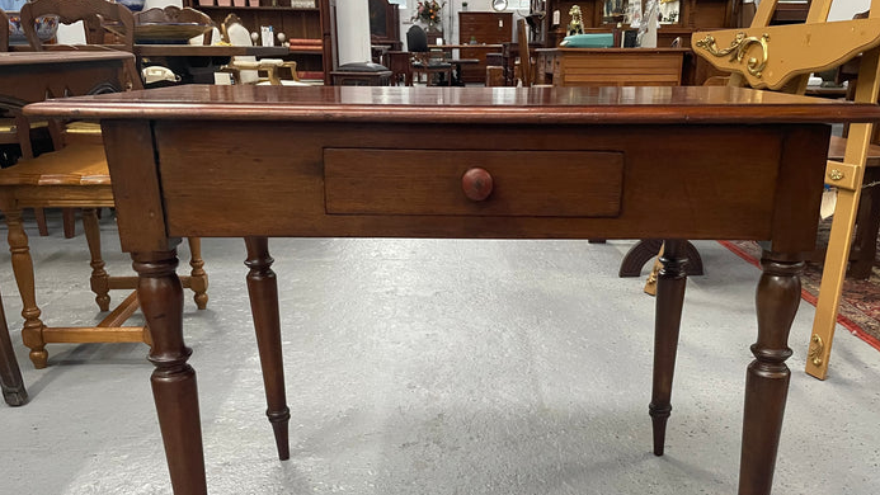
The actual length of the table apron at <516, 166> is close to eighty-six centimetres.
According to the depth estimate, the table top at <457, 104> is one hundred fifteen centimetres from the camera.
